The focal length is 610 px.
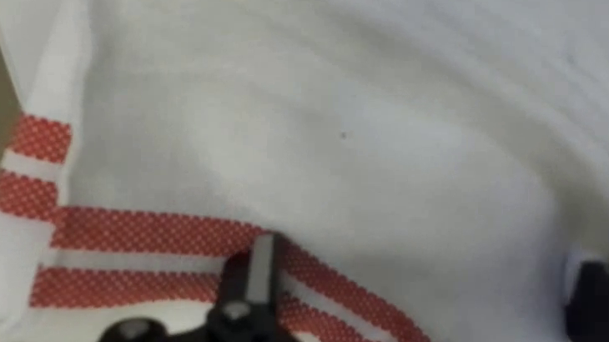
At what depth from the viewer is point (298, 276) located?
16.3 cm

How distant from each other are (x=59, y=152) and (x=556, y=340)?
0.136 meters

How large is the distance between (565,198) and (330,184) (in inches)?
2.31

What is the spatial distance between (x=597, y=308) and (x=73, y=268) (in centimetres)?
12.7

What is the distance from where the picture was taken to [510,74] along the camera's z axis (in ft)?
0.472

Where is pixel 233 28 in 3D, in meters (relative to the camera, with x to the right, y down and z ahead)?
(-0.017, -0.033, 0.146)

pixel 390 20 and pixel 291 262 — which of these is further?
pixel 291 262

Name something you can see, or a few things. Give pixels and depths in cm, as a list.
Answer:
- towel (334,138): 15.4 cm

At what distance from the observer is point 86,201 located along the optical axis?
0.507 ft

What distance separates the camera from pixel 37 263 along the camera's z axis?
15.6 cm

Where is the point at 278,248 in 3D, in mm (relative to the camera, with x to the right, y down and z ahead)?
(-7, 19, 151)

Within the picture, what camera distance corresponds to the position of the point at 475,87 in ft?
0.474

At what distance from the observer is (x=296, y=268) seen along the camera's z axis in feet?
0.534

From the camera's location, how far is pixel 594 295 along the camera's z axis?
0.136 m

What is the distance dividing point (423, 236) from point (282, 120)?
47 millimetres

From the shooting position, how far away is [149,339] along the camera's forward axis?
0.109 m
